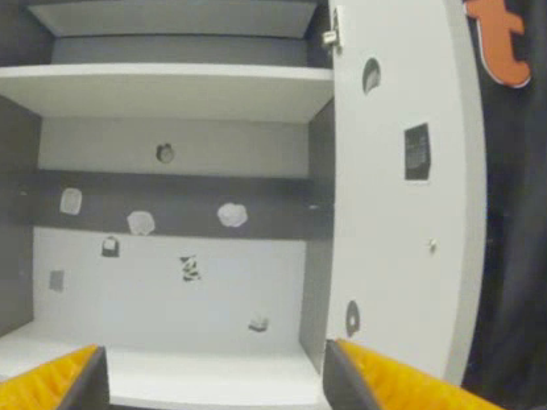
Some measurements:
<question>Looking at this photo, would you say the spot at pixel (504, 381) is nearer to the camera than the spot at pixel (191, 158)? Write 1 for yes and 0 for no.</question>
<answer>0</answer>
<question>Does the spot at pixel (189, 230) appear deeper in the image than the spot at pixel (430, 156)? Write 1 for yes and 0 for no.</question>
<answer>1</answer>
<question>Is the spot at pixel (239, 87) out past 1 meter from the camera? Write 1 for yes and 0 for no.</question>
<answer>0</answer>
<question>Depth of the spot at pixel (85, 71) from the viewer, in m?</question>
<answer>About 0.461 meters from the camera.</answer>
